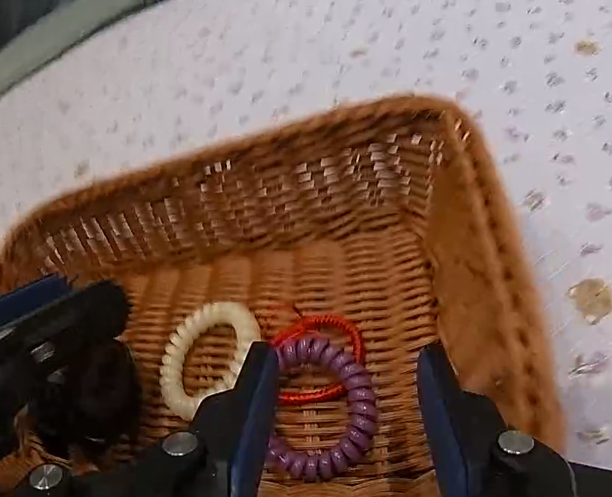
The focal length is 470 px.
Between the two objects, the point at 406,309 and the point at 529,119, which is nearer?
the point at 406,309

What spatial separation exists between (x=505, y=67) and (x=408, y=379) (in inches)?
11.05

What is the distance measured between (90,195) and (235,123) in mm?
152

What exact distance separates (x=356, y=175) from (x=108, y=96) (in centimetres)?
45.1

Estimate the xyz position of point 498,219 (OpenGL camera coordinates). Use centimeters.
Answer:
(6.3, 0.9, -14.3)

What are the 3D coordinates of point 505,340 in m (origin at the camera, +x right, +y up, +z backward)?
(0.055, -0.026, -0.119)

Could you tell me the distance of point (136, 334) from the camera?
236 mm

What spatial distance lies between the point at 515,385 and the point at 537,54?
12.67 inches

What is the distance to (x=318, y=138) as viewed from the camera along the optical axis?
0.219 metres

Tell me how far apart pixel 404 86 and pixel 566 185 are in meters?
0.165

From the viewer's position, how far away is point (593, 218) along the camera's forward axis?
20.6 cm

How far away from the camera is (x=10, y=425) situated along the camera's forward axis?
8.4 cm

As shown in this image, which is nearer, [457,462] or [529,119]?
[457,462]

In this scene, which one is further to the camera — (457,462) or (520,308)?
(520,308)

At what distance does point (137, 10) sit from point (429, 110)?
117.5 cm

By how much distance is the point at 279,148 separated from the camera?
22.5 centimetres

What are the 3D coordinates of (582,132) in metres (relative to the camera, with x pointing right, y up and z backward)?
(0.179, 0.076, -0.257)

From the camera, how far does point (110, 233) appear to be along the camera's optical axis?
269mm

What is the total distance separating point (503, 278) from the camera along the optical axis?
130mm

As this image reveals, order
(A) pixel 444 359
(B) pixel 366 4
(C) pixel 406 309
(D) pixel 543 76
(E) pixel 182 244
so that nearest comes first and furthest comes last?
1. (A) pixel 444 359
2. (C) pixel 406 309
3. (E) pixel 182 244
4. (D) pixel 543 76
5. (B) pixel 366 4

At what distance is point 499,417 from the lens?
0.086 m

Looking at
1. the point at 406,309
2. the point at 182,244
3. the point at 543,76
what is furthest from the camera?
the point at 543,76

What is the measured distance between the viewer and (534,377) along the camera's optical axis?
0.352 feet
